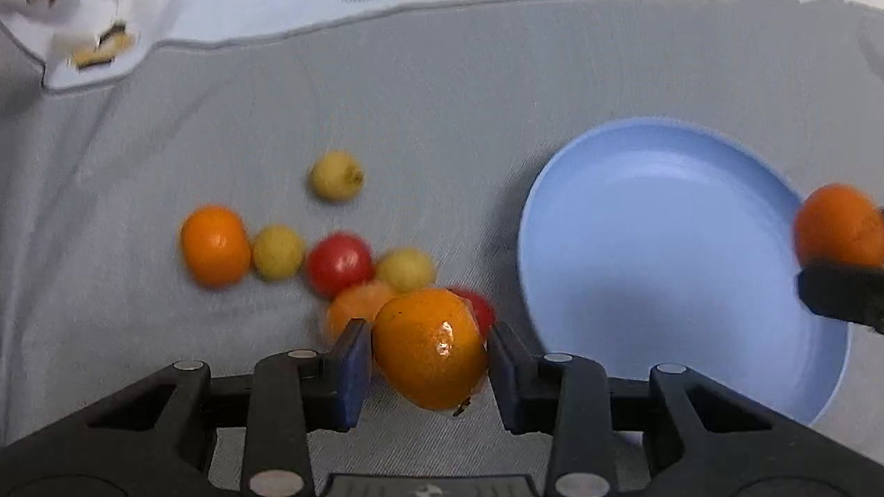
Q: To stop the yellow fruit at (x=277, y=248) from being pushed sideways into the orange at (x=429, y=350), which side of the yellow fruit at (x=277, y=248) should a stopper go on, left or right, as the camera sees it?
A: Right.
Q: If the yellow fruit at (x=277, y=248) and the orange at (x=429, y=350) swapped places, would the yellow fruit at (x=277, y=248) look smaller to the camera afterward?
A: No.
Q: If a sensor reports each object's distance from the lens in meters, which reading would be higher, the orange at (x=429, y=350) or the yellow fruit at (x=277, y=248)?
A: The yellow fruit.
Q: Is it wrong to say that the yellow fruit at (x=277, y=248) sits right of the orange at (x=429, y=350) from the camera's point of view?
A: Yes.
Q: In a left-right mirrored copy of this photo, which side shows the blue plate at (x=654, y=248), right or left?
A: Left.
